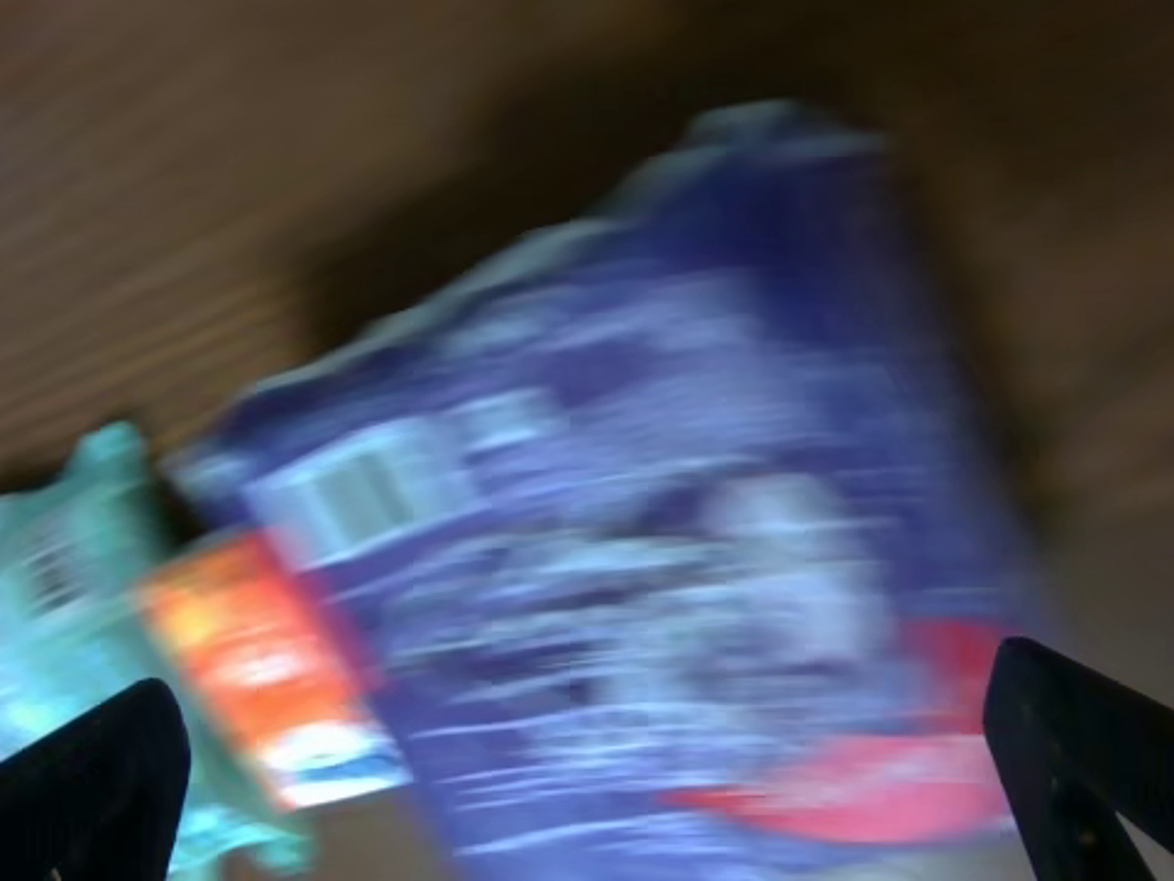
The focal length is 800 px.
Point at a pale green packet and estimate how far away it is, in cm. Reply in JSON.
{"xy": [13, 595], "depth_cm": 20.3}
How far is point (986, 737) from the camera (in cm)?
9.1
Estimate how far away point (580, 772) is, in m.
0.145
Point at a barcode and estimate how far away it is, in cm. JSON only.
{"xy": [370, 490], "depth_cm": 14.0}
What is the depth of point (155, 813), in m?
0.083
